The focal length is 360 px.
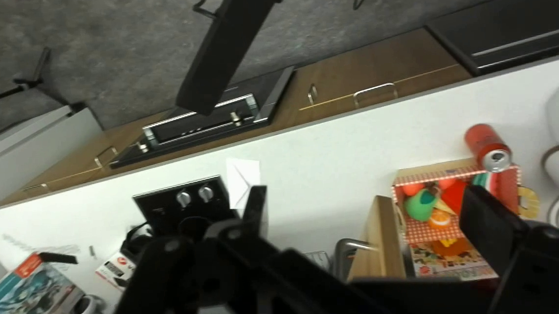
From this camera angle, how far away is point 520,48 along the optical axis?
821 mm

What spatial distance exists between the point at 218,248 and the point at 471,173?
0.822 metres

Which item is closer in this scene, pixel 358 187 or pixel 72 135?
pixel 358 187

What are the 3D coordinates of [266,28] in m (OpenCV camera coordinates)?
(-0.063, -0.620, 1.720)

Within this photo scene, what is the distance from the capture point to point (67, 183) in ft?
4.365

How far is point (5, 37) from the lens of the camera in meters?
2.090

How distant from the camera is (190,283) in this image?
0.110 meters

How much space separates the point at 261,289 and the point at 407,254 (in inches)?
42.03

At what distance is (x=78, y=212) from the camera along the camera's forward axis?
125.0 cm

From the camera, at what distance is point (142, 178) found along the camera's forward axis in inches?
44.05

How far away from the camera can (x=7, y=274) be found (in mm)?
1350

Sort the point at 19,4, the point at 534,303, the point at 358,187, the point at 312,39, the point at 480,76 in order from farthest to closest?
the point at 19,4 > the point at 312,39 > the point at 358,187 > the point at 480,76 > the point at 534,303

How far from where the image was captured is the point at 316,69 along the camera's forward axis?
5.117ft

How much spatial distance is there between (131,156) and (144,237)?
11.86 inches

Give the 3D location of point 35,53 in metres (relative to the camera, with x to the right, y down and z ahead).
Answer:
(-1.405, -0.596, 2.109)

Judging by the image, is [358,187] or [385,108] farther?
[358,187]

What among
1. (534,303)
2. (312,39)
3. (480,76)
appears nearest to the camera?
(534,303)

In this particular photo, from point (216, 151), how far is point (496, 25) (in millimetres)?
908

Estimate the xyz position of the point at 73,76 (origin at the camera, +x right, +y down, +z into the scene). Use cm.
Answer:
(-120.6, -47.1, 213.9)

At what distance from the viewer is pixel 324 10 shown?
1.624m

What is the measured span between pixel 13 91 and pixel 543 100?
8.669 ft

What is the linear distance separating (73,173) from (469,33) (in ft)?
5.044

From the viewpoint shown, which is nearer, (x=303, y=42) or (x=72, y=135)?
(x=303, y=42)
